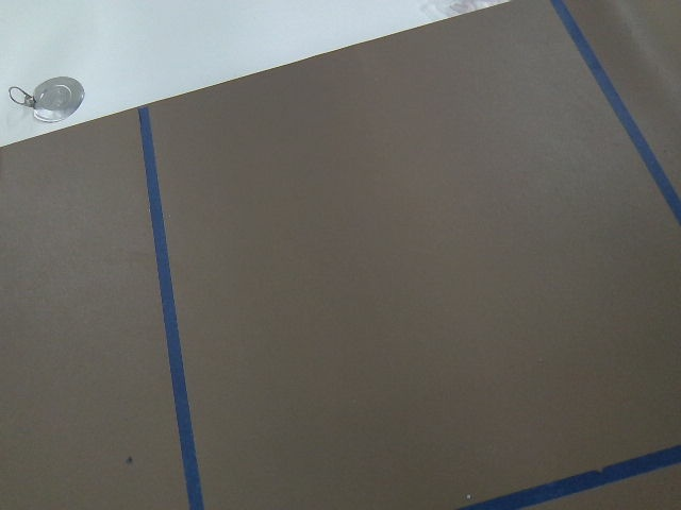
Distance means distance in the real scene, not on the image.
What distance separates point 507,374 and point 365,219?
160 millimetres

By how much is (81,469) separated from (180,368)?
99 millimetres

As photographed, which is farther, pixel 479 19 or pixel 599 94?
pixel 479 19

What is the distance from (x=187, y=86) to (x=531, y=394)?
0.414m

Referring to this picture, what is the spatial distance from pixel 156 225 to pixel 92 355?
117 mm

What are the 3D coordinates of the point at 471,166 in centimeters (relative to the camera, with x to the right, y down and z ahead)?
(10.9, -7.6, 41.0)

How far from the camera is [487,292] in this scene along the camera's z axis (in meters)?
0.372

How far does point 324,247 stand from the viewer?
15.75 inches

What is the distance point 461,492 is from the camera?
329 mm

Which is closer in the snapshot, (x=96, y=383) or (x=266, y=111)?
(x=96, y=383)

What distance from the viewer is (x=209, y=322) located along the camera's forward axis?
1.274 feet

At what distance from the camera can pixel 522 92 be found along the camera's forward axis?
429mm

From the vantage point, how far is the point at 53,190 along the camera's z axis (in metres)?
0.447

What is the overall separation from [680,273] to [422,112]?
23.7 cm

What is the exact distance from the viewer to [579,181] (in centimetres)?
39.5

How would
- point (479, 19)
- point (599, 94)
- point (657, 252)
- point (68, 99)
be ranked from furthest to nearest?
point (68, 99), point (479, 19), point (599, 94), point (657, 252)

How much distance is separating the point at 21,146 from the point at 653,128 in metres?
0.564

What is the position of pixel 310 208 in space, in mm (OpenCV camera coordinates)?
(-25, -40, 413)

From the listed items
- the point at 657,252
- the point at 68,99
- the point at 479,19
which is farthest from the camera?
the point at 68,99

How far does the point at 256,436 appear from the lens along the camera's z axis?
0.355 metres

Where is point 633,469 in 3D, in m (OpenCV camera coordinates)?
(0.192, 0.139, 0.322)

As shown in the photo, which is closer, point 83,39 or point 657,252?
point 657,252

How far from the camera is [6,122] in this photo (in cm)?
50.0
